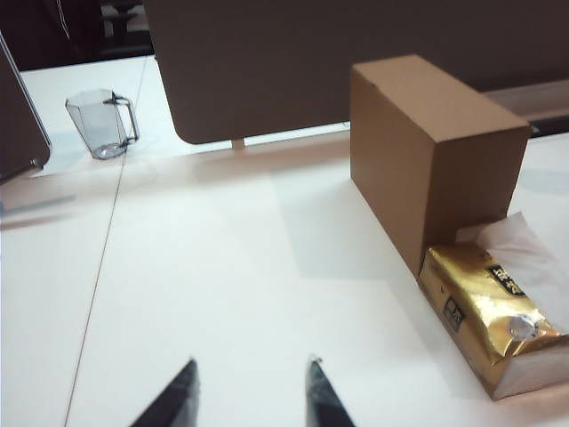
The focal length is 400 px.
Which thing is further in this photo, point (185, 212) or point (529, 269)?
point (185, 212)

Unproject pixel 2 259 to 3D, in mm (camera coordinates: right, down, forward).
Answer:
(-371, 57, 518)

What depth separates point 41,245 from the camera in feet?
1.752

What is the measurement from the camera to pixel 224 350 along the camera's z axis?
38.8cm

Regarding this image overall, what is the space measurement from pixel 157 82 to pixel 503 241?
0.941 meters

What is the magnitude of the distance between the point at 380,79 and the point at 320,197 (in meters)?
0.187

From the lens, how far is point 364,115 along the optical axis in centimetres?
50.5

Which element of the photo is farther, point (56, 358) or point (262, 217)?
point (262, 217)

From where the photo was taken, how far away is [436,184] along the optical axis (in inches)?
14.50

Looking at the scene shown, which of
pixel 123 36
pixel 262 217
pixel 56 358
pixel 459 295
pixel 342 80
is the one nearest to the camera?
pixel 459 295

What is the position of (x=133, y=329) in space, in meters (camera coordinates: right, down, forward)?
(-0.162, 0.117, 0.414)

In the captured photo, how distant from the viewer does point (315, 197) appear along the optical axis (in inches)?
23.26

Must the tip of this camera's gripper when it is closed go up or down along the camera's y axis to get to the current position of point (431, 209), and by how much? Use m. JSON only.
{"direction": "up", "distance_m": 0.043}

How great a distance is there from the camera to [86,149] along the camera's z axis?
2.500 ft

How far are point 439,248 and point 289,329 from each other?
170 millimetres

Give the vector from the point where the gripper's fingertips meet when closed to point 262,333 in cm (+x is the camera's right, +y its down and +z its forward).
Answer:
(-2.0, 8.0, 30.6)

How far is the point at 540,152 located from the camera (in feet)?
2.137

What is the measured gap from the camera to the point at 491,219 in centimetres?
40.6

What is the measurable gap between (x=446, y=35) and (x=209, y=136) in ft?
1.409

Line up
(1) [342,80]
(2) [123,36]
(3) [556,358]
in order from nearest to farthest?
(3) [556,358]
(1) [342,80]
(2) [123,36]

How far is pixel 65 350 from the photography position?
0.399 meters

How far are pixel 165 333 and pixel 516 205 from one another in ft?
1.532

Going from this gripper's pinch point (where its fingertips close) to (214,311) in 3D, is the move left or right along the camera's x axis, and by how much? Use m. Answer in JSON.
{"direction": "left", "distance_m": 0.072}

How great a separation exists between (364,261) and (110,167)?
0.478 meters

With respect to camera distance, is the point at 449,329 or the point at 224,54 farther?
the point at 224,54

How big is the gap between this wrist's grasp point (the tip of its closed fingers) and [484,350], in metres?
0.295

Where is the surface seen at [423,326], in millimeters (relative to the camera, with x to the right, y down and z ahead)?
(129, 109, 397)
